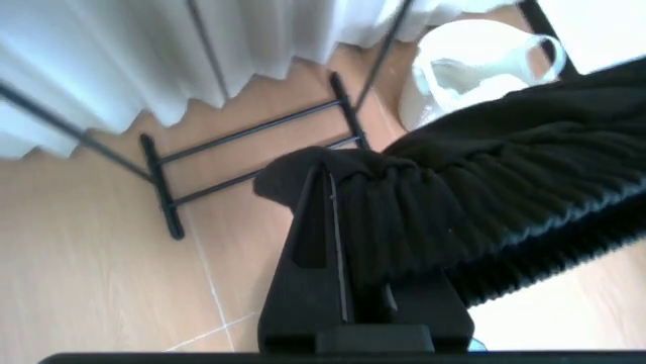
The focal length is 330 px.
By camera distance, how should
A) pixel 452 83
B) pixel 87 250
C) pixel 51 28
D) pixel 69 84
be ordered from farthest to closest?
1. pixel 452 83
2. pixel 87 250
3. pixel 69 84
4. pixel 51 28

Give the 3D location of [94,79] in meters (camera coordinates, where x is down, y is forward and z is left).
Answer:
(-0.281, 0.905, 0.627)

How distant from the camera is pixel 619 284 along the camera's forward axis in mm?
1274

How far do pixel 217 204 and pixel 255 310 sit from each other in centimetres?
38.9

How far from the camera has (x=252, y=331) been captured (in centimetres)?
107.8

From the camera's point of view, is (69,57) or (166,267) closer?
(69,57)

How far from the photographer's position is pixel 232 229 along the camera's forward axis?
1.16 m

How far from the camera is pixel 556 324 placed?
1.21 meters

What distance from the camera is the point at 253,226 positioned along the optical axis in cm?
117.0

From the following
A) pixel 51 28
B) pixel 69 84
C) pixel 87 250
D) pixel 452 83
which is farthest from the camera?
pixel 452 83

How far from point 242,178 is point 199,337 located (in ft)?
1.78

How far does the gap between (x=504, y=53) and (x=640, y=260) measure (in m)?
1.01

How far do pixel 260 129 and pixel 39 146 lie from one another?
0.79 meters

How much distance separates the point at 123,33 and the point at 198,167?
0.52 metres

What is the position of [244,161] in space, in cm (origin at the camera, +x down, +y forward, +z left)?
(-7.3, 122.3, 28.1)

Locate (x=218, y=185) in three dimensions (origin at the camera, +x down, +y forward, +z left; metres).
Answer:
(0.016, 1.184, 0.366)

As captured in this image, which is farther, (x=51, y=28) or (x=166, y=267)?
(x=166, y=267)

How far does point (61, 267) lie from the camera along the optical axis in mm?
1070

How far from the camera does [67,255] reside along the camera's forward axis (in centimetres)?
108.1

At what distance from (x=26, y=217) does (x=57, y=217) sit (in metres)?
0.09

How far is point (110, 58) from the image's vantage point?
32.03 inches

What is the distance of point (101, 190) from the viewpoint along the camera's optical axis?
1.15 meters

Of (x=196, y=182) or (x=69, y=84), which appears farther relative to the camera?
(x=196, y=182)
